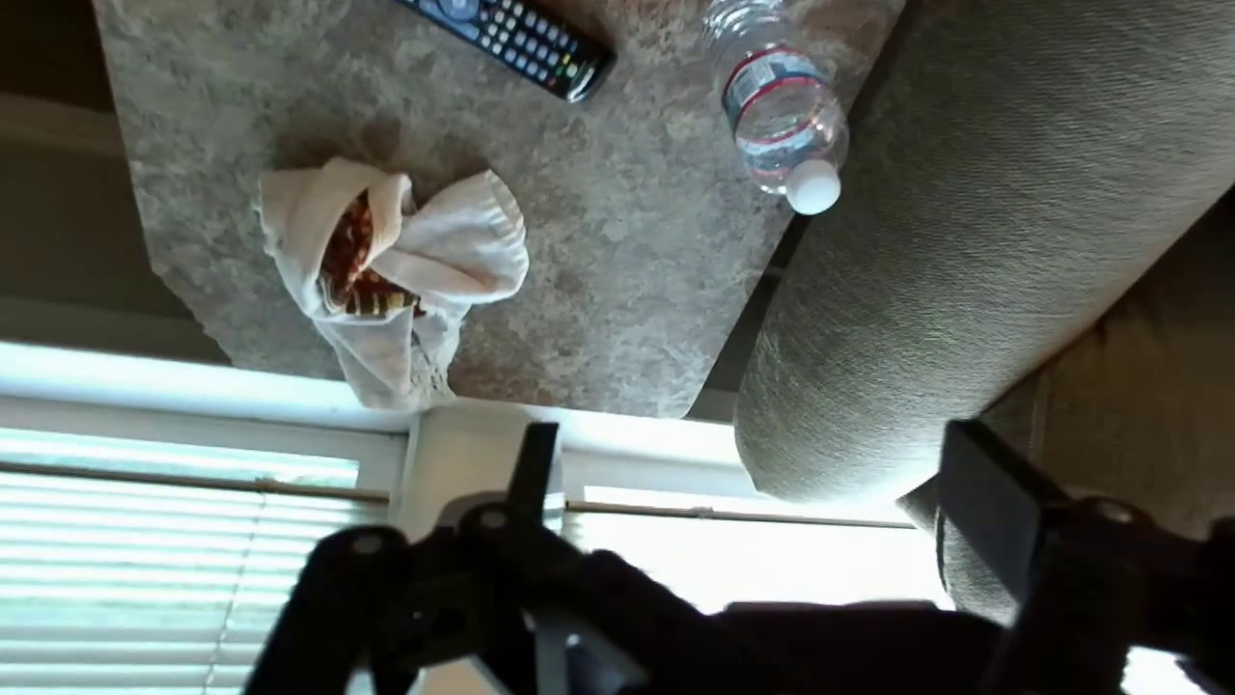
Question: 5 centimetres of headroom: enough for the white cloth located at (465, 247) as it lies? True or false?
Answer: False

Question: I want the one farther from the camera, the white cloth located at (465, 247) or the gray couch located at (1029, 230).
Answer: The white cloth

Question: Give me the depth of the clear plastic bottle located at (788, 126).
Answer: 38.0 centimetres

